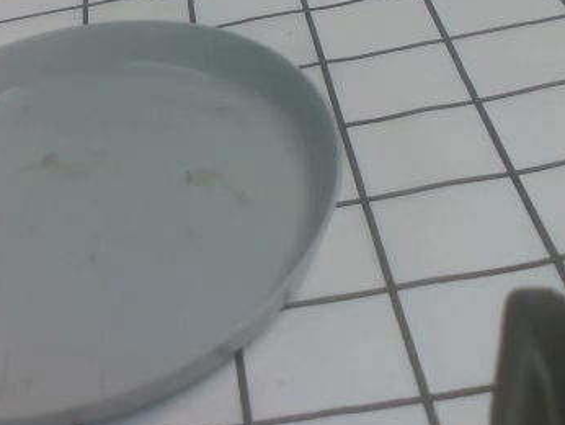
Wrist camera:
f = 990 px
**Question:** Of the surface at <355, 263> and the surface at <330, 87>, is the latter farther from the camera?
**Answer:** yep

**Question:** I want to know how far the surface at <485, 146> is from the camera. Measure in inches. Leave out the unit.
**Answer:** 13.5

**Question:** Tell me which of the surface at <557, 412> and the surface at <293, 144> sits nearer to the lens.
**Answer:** surface at <557, 412>

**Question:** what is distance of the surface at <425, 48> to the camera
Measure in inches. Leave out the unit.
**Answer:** 15.4

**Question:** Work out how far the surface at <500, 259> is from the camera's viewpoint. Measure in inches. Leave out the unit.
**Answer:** 12.0

